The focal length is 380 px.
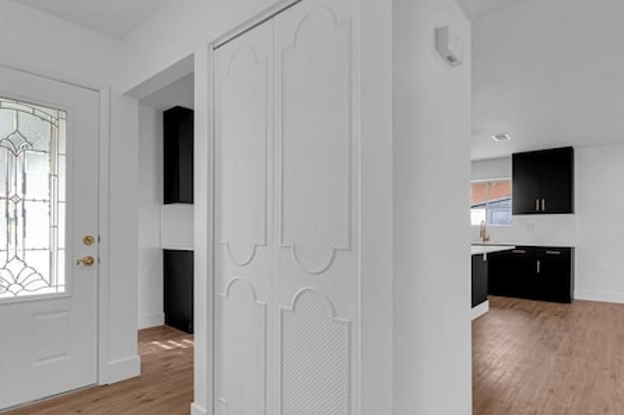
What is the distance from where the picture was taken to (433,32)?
176cm

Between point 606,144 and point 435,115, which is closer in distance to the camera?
point 435,115

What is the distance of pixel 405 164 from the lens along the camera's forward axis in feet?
4.89

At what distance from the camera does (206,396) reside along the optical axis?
6.89 ft

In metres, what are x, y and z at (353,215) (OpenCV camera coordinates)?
(0.16, 0.04, 1.54)

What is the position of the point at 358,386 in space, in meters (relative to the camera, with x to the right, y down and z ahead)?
(0.18, 0.72, 1.47)

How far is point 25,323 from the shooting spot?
2.43 m

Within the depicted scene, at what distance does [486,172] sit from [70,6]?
25.1 ft

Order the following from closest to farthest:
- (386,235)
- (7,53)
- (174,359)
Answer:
(386,235) < (7,53) < (174,359)

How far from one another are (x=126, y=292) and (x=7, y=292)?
0.79 m

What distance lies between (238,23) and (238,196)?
2.98ft

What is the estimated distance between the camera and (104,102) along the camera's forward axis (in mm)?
2934

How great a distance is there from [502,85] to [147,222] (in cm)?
422

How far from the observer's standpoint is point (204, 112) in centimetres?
225

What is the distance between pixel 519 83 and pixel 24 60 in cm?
420

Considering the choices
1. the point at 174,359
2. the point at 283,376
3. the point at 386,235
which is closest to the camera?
the point at 386,235

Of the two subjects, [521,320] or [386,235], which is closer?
[386,235]

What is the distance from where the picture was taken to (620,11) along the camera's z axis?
8.61 ft

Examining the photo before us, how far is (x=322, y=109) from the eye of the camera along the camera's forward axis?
65.8 inches

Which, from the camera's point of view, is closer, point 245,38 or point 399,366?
point 399,366

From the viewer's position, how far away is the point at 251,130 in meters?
2.00

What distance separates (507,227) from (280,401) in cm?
732

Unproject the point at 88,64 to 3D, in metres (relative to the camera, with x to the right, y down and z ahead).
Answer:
(-1.70, -1.07, 2.88)
